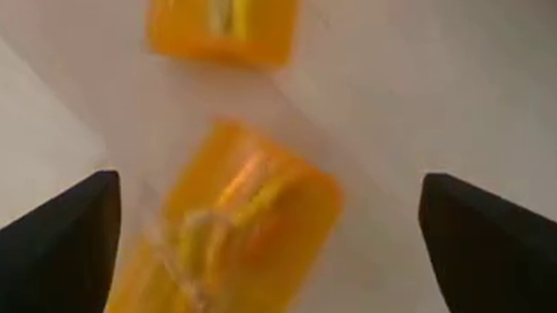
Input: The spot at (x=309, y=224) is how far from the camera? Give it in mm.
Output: About 153 mm from the camera.
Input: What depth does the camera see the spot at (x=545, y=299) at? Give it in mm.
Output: Roughly 77 mm.
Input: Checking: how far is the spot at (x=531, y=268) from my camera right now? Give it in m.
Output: The spot at (x=531, y=268) sits about 0.078 m away.
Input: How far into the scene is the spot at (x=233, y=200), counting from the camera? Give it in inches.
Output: That's 5.2 in.
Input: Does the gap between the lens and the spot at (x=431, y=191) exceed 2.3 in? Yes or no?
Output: Yes.
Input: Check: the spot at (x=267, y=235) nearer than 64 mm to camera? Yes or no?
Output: No.
